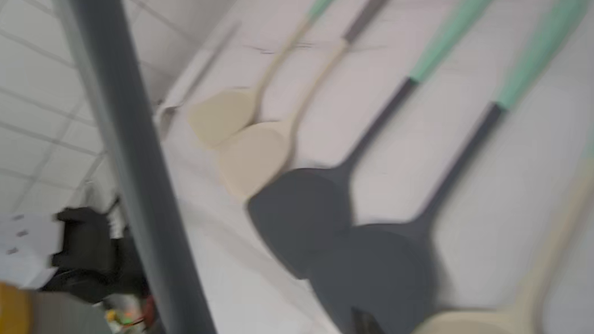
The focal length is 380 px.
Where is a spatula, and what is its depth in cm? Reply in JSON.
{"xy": [298, 211], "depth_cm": 38.1}
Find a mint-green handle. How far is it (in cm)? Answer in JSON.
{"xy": [560, 21], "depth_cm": 30.2}
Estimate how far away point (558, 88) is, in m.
0.290
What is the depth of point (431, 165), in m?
0.334
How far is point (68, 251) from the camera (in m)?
0.419
